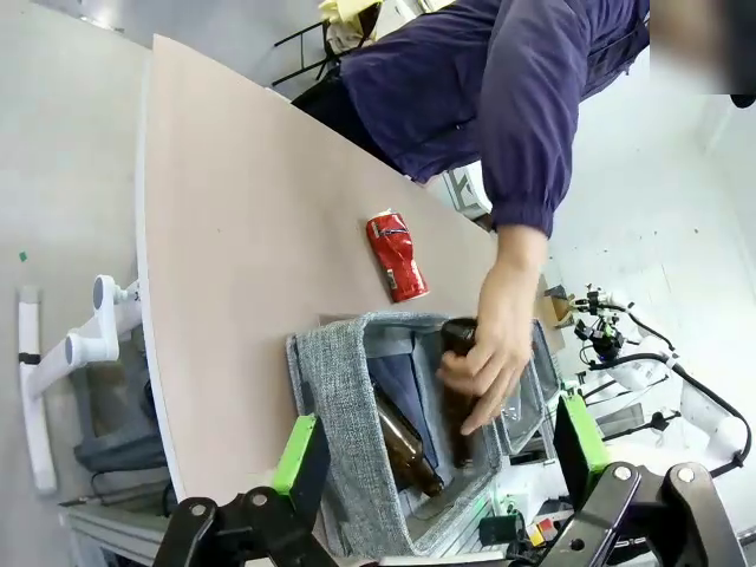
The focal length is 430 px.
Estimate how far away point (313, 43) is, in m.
2.640
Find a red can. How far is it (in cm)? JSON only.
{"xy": [390, 236], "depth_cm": 58.3}
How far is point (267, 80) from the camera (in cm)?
212.5
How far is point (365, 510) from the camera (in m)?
0.322
